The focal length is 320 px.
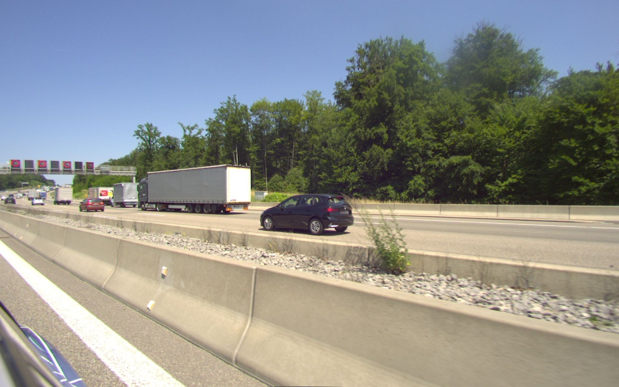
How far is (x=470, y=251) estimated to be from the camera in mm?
8359

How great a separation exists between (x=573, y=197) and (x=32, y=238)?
37486 mm

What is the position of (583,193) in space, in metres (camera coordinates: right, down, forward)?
(24.58, 0.09, 28.34)

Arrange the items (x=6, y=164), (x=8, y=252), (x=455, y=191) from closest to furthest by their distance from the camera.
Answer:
(x=8, y=252), (x=455, y=191), (x=6, y=164)

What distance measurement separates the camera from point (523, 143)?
126ft

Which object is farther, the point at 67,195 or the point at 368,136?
the point at 67,195

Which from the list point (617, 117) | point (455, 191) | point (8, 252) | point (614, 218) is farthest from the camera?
point (455, 191)

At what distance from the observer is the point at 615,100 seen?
28901mm

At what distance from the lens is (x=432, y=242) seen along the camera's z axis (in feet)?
33.3

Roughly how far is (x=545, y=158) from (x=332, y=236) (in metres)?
34.1

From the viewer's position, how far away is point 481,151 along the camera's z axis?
39.7m

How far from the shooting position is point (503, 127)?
3564 cm

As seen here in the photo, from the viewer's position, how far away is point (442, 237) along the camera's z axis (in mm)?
11393

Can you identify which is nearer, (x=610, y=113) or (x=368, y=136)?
(x=610, y=113)

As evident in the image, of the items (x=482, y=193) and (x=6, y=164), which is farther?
(x=6, y=164)

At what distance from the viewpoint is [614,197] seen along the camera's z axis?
27.9 meters

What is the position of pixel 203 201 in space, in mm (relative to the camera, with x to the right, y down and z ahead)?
(-8887, 805, 28267)

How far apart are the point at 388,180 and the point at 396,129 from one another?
6.77 m

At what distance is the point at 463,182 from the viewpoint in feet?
139

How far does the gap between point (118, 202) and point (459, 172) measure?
46.0 meters

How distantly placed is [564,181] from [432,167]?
50.7 feet

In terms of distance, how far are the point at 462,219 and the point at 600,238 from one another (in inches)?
363

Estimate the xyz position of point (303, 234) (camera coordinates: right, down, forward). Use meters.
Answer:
(-0.07, 1.60, 12.62)
